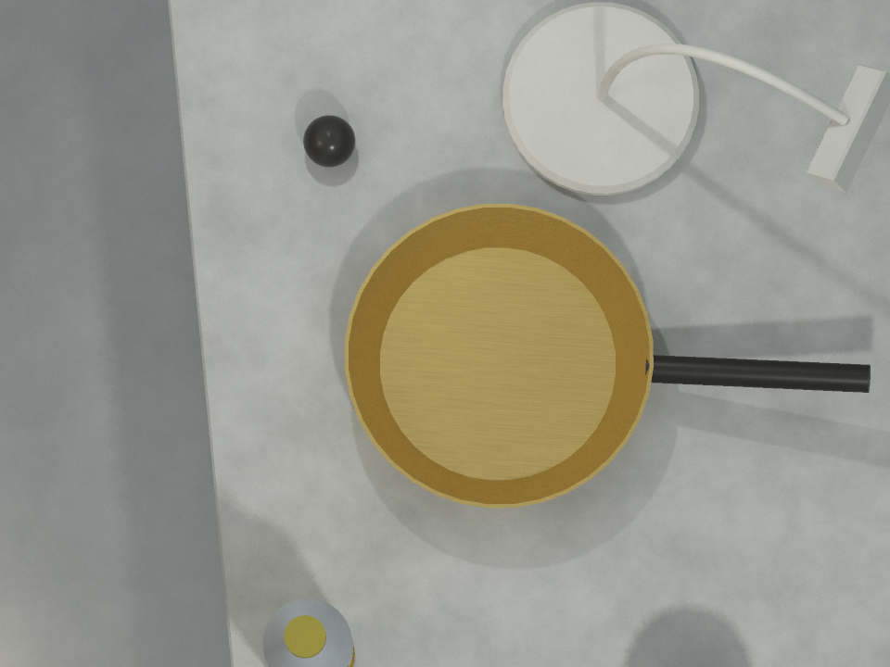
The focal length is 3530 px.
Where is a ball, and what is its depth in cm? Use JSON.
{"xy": [329, 141], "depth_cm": 276.4}
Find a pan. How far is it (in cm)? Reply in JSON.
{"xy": [518, 357], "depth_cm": 277.3}
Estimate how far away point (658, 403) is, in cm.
277.2
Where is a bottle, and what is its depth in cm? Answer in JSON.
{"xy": [308, 636], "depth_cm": 253.4}
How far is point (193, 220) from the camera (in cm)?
279.4
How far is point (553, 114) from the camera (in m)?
2.793
